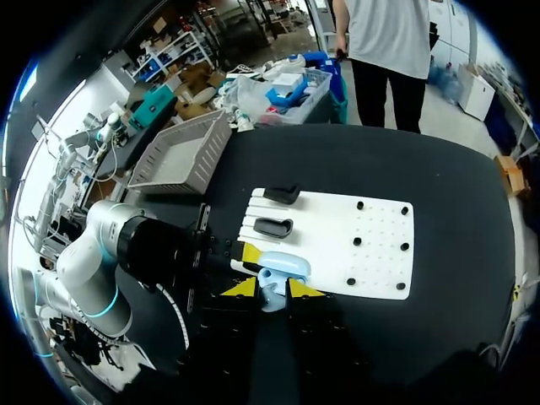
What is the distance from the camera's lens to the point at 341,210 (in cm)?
27.6

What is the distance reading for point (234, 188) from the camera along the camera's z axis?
37.8 cm

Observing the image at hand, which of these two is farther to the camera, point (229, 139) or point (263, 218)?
point (229, 139)

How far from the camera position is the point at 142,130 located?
37.10 inches

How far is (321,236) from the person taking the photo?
270mm

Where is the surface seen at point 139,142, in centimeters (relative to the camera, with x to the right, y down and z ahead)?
(-88.3, -46.0, 86.1)

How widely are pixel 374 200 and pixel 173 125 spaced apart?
1531 millimetres

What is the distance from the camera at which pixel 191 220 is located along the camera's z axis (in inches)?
15.01

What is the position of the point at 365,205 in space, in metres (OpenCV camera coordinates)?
(0.152, -0.011, 0.266)

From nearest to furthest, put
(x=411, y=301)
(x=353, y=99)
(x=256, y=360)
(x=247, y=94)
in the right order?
(x=411, y=301) → (x=256, y=360) → (x=247, y=94) → (x=353, y=99)

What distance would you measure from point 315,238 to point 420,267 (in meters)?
0.19

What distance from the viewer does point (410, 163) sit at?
27.2 centimetres

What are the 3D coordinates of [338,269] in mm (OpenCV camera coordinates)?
(96, 86, 242)

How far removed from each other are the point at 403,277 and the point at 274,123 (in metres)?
0.60

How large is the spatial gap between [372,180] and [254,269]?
10.06 inches

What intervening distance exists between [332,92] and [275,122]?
774mm

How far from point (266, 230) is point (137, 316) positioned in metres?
0.46

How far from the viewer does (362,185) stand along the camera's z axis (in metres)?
0.29

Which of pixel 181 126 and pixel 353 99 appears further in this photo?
pixel 353 99

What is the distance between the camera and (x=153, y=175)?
21.26 inches

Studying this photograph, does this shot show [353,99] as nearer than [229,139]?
No

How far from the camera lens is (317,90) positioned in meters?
0.54

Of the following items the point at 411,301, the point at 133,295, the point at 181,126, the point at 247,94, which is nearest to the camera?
the point at 411,301
